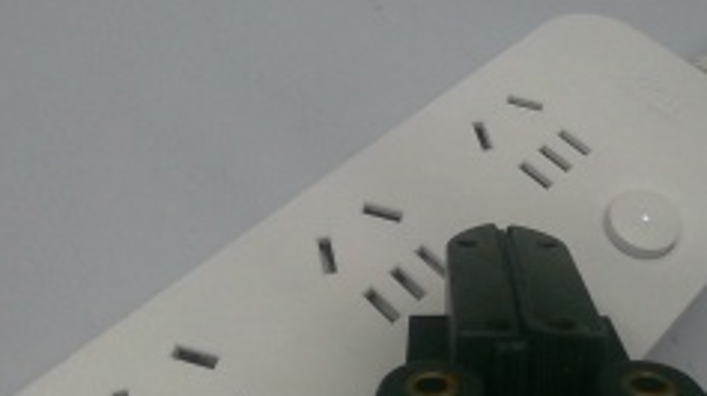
Operator: If the strip drifted to the left in the image, would it gain clearance from the round white button seen at (642, 221)?
Robot: yes
Operator: In a 1x2 grid whose cells are indexed by increasing x, which cell contains the round white button seen at (642, 221), column 0 or column 1?
Robot: column 1
Operator: Treating the picture as a map oriented with north at the top, which is further south: the round white button seen at (642, 221) or the strip?
Robot: the strip
Operator: If the photo is trimmed a little at a time from the bottom, which of the strip or the round white button seen at (642, 221) gets cut off first?
Robot: the strip
